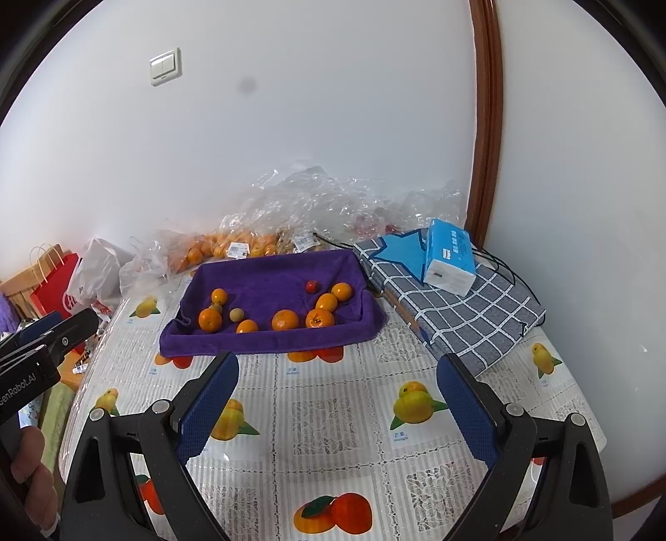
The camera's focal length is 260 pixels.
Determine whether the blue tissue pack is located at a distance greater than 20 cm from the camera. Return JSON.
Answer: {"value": true}
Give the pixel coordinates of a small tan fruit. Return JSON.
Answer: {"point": [236, 314]}
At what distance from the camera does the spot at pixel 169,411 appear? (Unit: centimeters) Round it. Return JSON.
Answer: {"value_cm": 6}
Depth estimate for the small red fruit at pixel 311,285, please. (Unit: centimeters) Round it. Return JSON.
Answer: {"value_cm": 45}
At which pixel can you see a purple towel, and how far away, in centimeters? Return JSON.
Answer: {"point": [271, 276], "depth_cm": 50}
